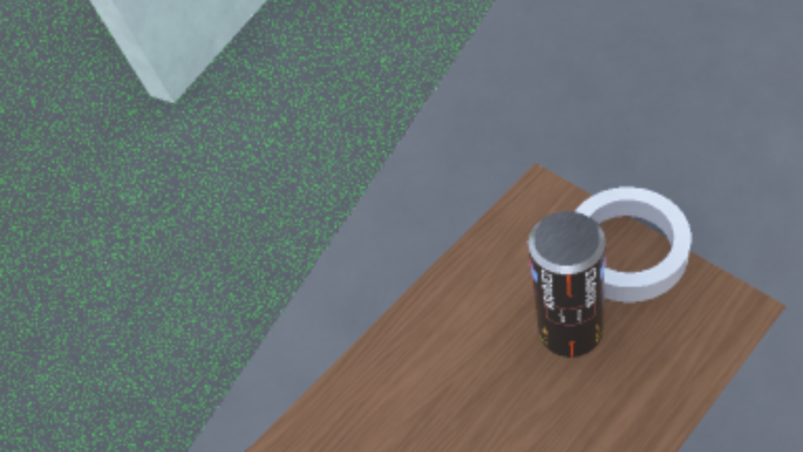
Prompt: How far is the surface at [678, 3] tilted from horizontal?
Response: 0°.

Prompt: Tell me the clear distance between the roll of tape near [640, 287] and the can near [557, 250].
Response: 0.6 inches.

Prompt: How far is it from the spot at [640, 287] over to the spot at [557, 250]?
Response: 5.3 inches.

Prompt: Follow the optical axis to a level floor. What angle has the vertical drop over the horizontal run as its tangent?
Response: 52°.

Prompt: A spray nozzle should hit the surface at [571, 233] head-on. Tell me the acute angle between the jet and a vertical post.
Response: 0°.

